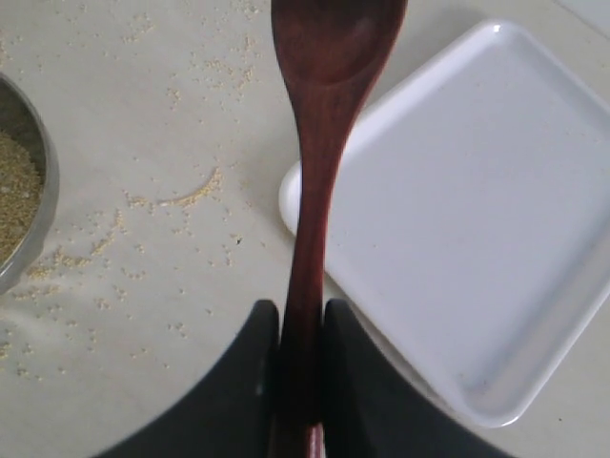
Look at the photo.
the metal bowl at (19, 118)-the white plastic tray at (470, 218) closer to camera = metal bowl
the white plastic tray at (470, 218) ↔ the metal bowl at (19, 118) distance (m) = 0.27
